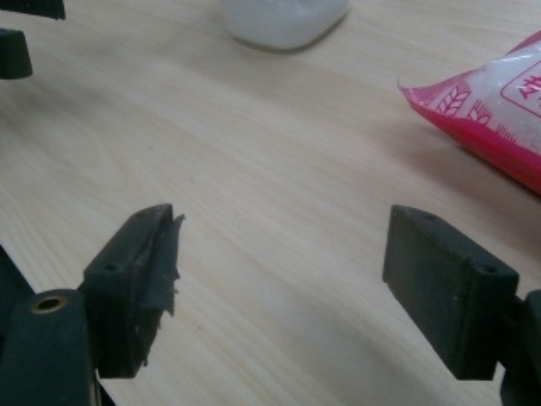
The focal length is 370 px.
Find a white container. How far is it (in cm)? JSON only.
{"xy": [274, 24], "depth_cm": 22.0}
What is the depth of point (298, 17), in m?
0.217
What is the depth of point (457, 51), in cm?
20.0
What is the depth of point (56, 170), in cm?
21.3
